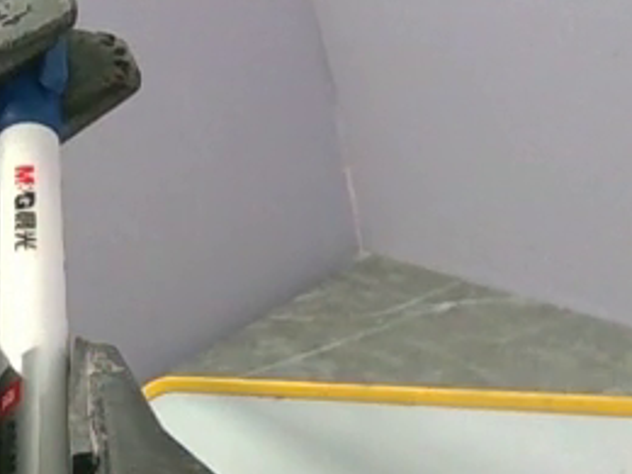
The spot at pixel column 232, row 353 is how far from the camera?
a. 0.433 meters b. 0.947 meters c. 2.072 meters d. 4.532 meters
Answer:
b
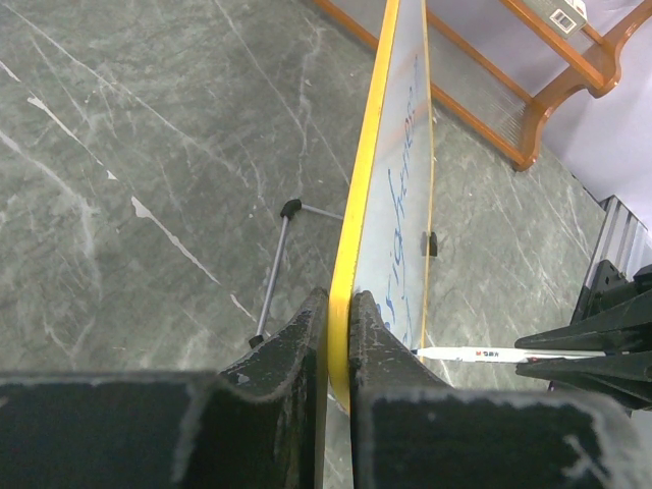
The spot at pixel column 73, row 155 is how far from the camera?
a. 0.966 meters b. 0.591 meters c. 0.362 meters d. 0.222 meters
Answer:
c
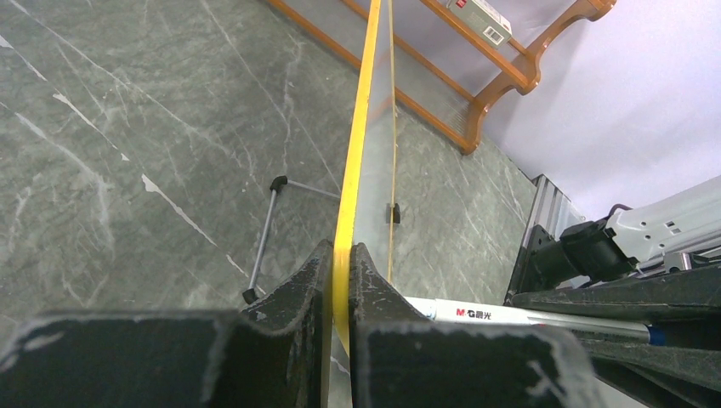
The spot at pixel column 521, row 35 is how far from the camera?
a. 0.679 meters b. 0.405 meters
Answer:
a
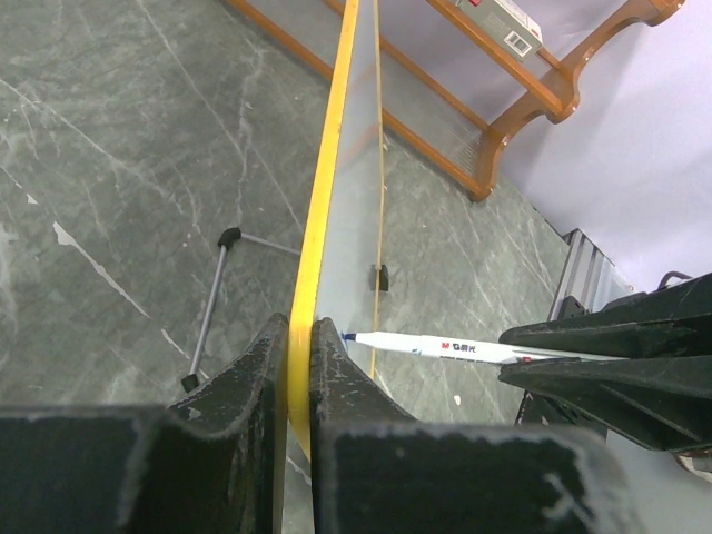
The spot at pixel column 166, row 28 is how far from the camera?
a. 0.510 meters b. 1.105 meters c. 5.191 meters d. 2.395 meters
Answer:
a
